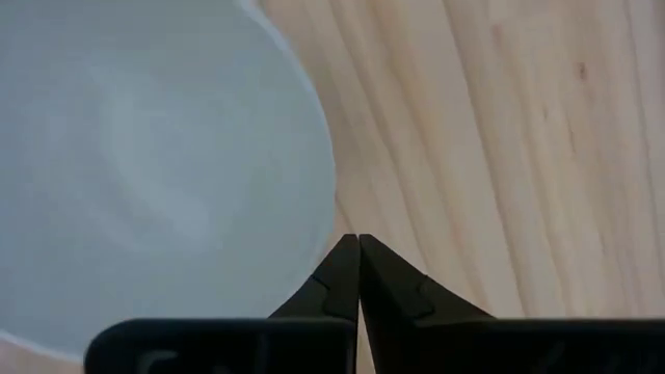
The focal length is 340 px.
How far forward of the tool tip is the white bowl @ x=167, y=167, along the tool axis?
9.3 centimetres

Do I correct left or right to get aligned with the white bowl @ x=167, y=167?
left

